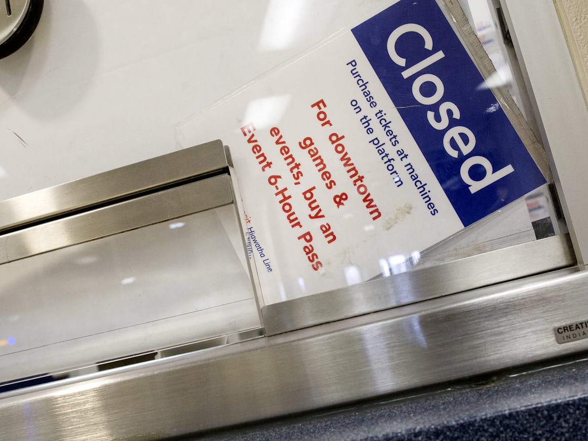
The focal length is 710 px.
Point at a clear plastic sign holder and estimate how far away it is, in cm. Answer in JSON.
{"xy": [372, 168], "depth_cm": 67.1}
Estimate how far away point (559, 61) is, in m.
0.611
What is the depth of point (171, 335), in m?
0.700
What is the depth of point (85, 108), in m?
0.748
